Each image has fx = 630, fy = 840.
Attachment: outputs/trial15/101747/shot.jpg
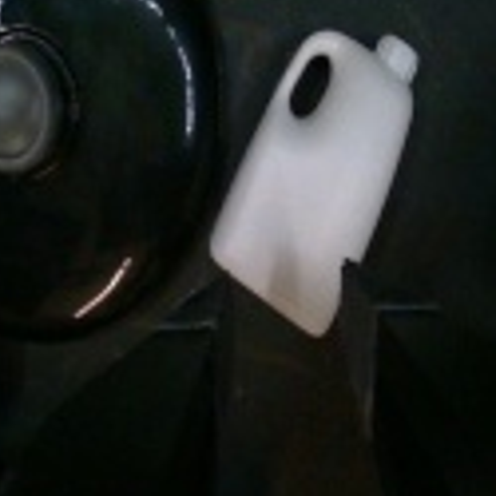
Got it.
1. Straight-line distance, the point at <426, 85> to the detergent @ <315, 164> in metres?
~0.046 m
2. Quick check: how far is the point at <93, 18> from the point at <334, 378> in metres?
~0.116 m
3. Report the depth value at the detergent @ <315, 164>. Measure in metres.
~0.179 m
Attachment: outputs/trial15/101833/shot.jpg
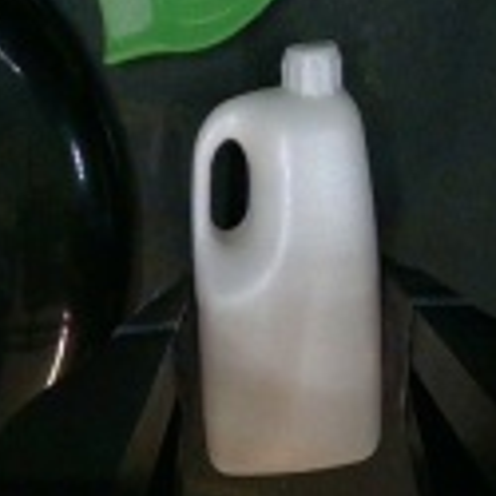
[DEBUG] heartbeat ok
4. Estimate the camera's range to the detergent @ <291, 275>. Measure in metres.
~0.129 m
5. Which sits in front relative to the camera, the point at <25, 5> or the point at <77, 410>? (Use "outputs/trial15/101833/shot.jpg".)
the point at <77, 410>
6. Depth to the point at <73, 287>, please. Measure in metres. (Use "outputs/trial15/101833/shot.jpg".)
~0.147 m
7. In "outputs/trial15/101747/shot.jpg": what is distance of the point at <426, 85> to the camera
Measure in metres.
~0.196 m
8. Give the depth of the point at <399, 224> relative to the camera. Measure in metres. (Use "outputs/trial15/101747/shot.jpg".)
~0.203 m
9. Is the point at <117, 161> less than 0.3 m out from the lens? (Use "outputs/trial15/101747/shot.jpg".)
yes
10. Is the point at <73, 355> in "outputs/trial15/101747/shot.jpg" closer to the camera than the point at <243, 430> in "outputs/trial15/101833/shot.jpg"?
no
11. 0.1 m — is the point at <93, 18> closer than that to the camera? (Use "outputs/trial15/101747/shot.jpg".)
no
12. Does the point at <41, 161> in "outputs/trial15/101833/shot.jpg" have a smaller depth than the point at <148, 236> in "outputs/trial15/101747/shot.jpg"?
yes
